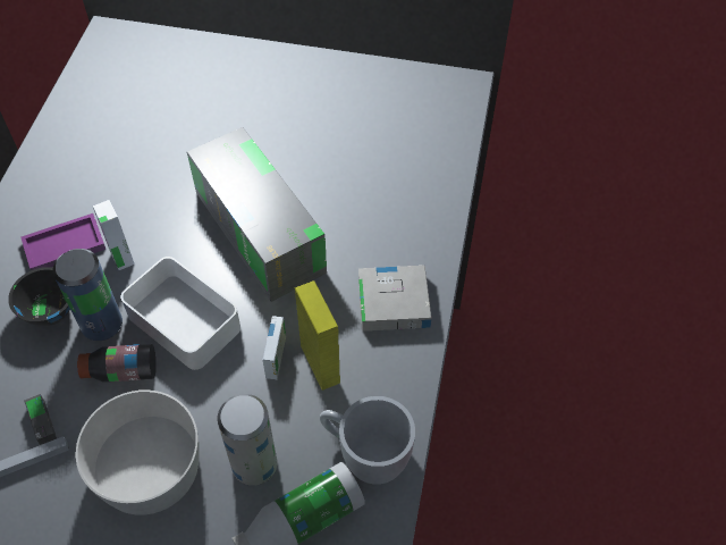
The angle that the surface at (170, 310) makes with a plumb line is 90 deg.
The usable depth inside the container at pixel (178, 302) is 41 mm.
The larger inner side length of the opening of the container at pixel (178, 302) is 128 mm.
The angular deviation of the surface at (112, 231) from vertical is 0 deg.
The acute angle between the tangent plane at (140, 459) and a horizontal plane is 0 deg.
